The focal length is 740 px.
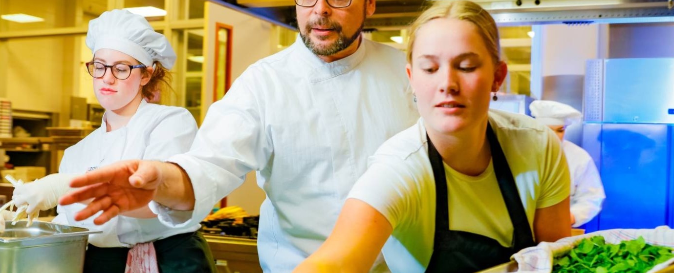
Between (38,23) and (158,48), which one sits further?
(38,23)

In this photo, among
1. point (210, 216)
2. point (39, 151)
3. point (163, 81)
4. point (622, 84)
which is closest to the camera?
point (163, 81)

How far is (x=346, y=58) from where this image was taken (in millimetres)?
2054

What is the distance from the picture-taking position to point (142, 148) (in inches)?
90.9

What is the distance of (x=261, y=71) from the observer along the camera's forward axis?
2022mm

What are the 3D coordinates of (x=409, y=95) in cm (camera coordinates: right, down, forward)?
(20, -11, 209)

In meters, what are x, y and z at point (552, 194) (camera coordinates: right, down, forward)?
(0.47, 0.13, 1.66)

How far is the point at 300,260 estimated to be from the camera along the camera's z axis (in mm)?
1970

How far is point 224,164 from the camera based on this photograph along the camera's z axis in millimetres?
1762

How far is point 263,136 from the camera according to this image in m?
1.95

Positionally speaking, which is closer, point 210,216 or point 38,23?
point 210,216

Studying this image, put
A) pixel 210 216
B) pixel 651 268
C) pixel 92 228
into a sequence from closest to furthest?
pixel 651 268 → pixel 92 228 → pixel 210 216

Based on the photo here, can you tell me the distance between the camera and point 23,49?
919 cm

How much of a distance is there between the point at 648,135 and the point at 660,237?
14.4ft

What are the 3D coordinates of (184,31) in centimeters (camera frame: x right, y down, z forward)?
(-170, -118, 823)

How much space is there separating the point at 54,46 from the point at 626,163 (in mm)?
7253

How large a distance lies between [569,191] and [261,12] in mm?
1968

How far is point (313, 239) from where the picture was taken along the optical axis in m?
1.97

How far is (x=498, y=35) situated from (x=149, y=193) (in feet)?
2.65

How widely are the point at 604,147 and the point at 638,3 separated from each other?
2.70 metres

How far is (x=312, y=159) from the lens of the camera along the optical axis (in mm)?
1964

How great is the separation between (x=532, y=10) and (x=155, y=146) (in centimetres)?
197

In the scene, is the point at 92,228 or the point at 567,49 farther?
the point at 567,49
